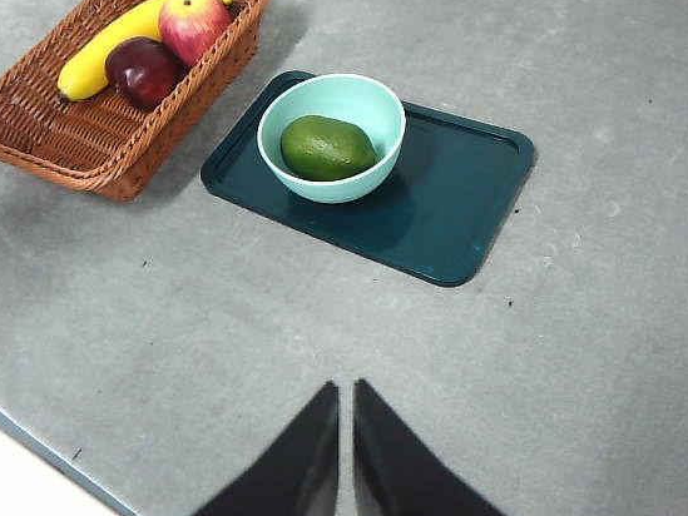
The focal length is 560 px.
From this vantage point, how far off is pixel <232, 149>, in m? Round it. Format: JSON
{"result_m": 0.53}
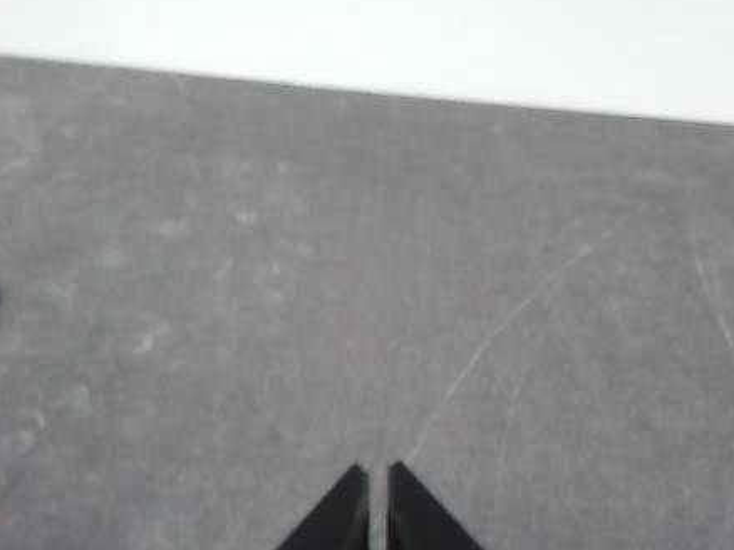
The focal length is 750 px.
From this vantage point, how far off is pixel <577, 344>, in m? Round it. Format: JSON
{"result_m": 0.37}
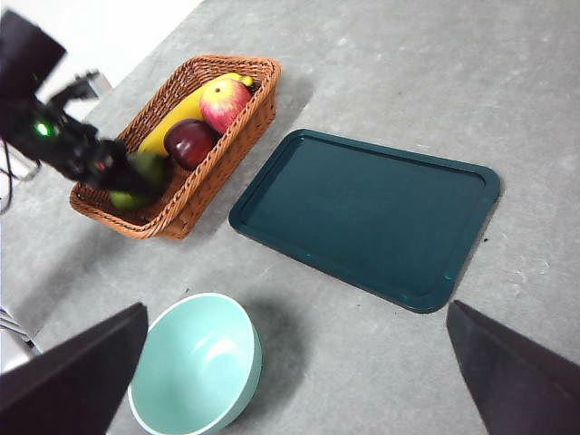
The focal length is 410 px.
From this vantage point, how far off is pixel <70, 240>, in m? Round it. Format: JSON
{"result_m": 0.58}
